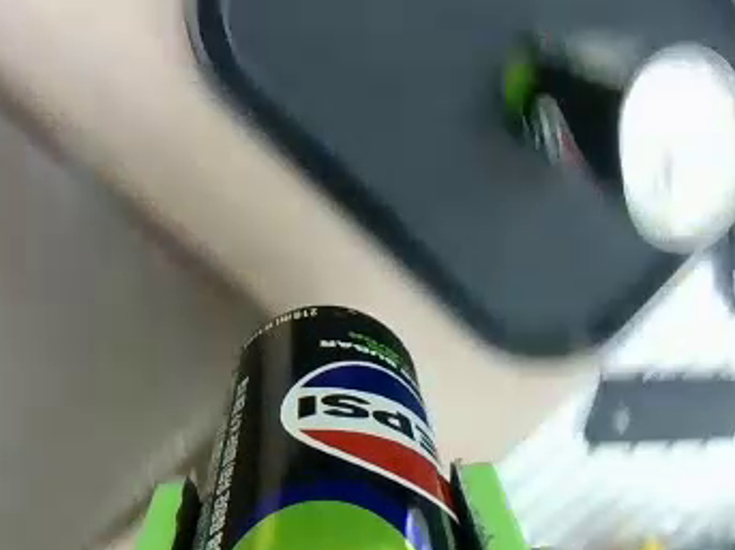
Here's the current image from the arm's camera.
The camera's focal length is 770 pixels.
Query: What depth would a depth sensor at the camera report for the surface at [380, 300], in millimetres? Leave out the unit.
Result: 358
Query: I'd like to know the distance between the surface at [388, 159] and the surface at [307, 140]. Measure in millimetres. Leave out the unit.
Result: 37
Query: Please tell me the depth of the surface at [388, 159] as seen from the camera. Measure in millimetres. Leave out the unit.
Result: 332
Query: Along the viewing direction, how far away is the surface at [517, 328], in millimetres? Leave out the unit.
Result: 376
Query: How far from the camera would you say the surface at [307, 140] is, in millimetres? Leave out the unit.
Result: 321
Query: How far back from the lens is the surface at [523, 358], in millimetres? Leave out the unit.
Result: 372
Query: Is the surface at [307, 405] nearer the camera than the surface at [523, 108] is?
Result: yep
